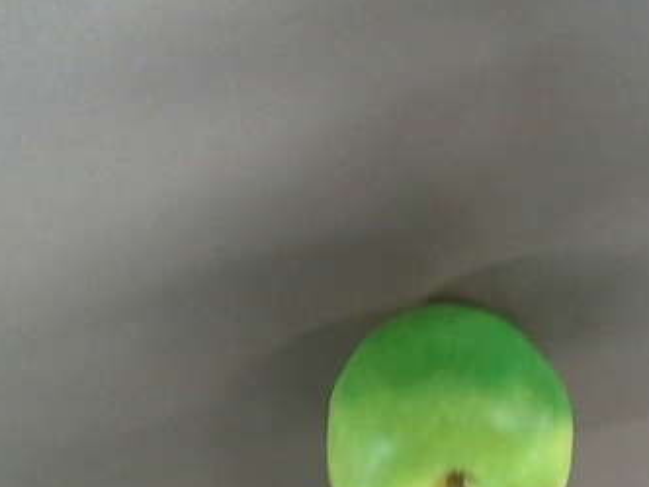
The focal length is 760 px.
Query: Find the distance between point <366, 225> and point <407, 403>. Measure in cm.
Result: ~6.8cm
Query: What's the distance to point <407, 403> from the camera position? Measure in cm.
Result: ~22.5cm
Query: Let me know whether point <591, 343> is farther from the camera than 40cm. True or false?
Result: false
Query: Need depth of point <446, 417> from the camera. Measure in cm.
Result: ~22.0cm
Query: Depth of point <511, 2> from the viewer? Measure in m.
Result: ~0.227m
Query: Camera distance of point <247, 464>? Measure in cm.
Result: ~31.7cm
